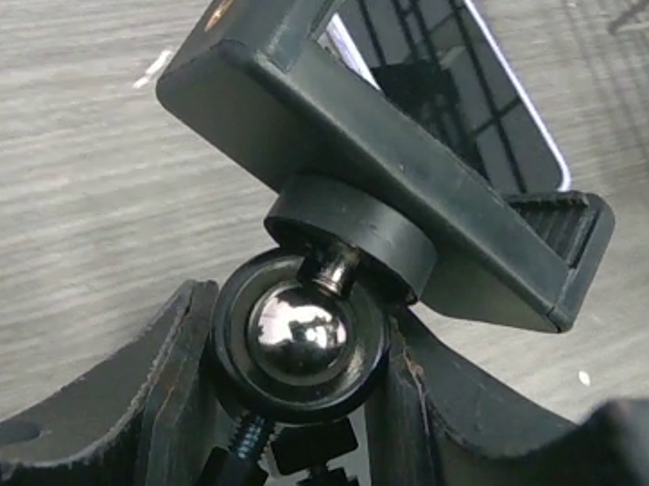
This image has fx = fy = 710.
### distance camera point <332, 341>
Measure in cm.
around 10.5 centimeters

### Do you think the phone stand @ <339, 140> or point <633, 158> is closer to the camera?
the phone stand @ <339, 140>

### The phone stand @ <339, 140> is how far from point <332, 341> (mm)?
around 30 millimeters

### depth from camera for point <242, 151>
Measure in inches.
around 4.3 inches

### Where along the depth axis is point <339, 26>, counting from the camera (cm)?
around 32.6 centimeters

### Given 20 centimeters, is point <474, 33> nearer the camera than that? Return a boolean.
false

